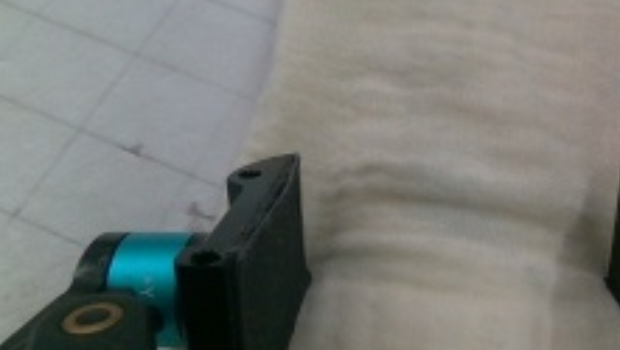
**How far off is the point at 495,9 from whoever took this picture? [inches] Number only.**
5.4

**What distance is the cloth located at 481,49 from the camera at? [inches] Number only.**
5.2

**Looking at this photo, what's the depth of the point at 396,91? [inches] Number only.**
5.0

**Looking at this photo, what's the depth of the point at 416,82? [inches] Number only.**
5.0

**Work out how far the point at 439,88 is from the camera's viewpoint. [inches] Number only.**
5.0

